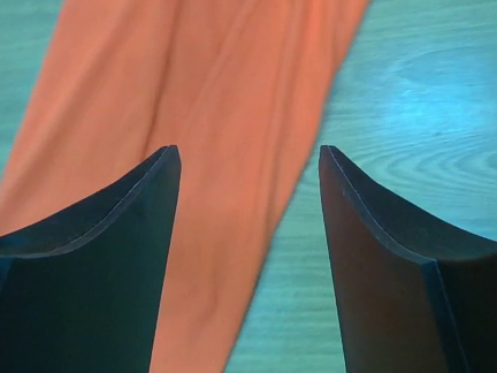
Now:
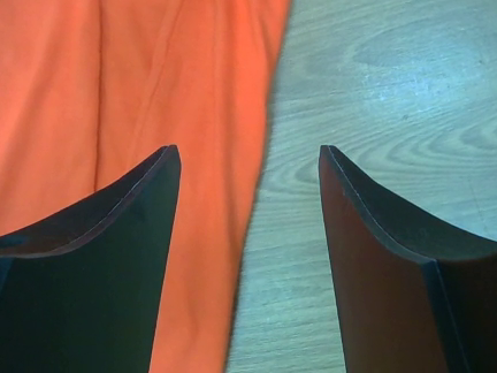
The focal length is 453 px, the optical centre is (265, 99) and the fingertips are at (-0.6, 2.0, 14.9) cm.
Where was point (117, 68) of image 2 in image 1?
[187, 47]
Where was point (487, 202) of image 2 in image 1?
out of view
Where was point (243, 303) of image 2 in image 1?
[264, 283]
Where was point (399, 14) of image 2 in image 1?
[446, 38]
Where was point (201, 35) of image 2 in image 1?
[271, 31]
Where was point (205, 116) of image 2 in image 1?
[262, 107]
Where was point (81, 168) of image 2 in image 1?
[133, 134]
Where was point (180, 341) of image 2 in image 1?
[198, 309]
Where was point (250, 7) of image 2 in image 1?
[325, 13]
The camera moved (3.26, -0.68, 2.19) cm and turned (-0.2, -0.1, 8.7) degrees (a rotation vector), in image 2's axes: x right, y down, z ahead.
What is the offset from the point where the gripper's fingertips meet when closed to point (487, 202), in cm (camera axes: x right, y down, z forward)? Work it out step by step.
Match in image 1: out of view, so can't triangulate
Depth by eye ≈ 27.9 cm
Right of the camera = (x - centre x) × depth / focal length = (487 - 265) × 27.9 / 453 = 13.7 cm
Down from the camera = (y - centre y) × depth / focal length = (202 - 99) × 27.9 / 453 = 6.3 cm
Offset = (right, down, depth) - fingertips = (13.7, 6.3, 27.9) - (-0.6, 2.0, 14.9) = (14.3, 4.3, 13.0) cm
Between the fingers? no
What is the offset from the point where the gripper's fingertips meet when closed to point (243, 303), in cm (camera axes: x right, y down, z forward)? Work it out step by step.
Match in image 1: (264, 283)
Lens distortion: small
Corrected for the turn = (264, 283) rotated by (0.2, 0.1, -8.7) degrees = (292, 279)
Parallax in x = 292 - 243 = 49 px
Pixels from centre = 292 - 265 = 27 px
Depth = (focal length × move right - pixels from centre × move ahead) / parallax = (453 × 3.26 - 27 × 2.19) / 49 = (1476.78 - 59.13) / 49 = 1417.65 / 49 = 28.9 cm
Right of the camera = (x - centre x) × depth / focal length = (243 - 265) × 28.9 / 453 = -1.4 cm
Down from the camera = (y - centre y) × depth / focal length = (303 - 99) × 28.9 / 453 = 13.0 cm
Offset = (right, down, depth) - fingertips = (-1.4, 13.0, 28.9) - (-0.6, 2.0, 14.9) = (-0.8, 11.0, 14.0) cm
Between the fingers? no
